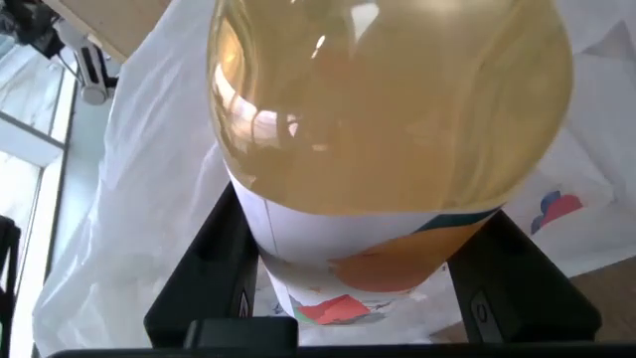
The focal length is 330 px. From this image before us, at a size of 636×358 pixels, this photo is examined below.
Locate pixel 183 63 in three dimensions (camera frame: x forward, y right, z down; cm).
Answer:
(14.4, -5.9, -5.1)

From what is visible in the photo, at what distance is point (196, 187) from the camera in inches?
7.25

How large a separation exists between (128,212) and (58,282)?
0.071 metres

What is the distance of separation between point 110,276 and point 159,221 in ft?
0.169

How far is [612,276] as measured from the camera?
0.583 feet

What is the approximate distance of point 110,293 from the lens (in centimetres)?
20.4

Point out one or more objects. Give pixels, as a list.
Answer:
- bottle (387, 109)

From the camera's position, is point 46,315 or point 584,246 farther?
point 46,315

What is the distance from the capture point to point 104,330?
210 mm

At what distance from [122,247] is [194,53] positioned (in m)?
0.123

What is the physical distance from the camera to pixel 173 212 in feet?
0.618

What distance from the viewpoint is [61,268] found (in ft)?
0.628

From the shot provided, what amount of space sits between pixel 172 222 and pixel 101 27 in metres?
0.484

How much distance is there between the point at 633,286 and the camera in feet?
0.563

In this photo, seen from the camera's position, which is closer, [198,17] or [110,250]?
[198,17]

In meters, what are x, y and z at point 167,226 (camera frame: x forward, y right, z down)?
(0.193, -0.089, 0.029)

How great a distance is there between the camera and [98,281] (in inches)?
7.78
